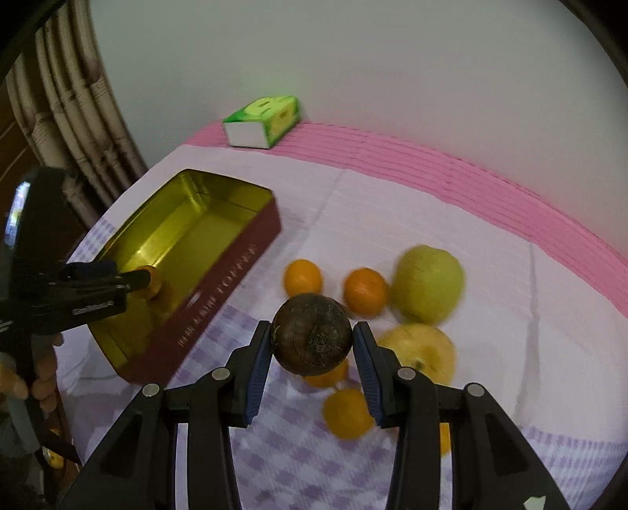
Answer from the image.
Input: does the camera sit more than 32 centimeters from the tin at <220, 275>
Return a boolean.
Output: false
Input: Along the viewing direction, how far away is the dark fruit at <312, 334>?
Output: 10.6 centimeters
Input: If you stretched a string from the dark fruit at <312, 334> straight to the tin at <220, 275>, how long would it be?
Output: 13.0 centimeters
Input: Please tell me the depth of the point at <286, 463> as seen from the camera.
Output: 14.2 centimeters
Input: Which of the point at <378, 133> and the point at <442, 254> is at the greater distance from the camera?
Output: the point at <378, 133>
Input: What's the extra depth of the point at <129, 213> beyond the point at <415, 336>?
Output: 18.1 centimeters
